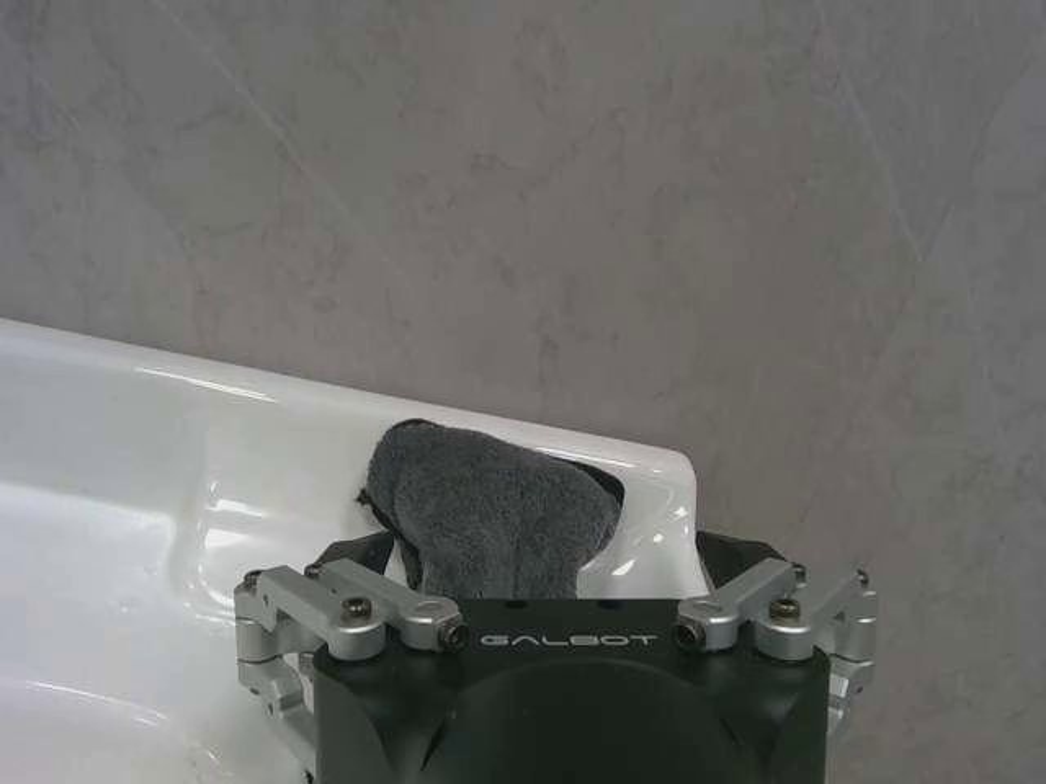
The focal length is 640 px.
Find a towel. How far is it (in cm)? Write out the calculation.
Location: (492, 512)
Edge pixels: (364, 484), (594, 558)
Apparent size = √((594 - 364)² + (558 - 484)²) = 242 px
True size ≈ 9.6 cm
Distance from the camera = focal length · true size / apparent size = 640 · 9.6 / 242 = 25.4 cm
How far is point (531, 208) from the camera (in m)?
0.27
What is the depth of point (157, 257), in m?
0.27
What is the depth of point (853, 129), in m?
0.27
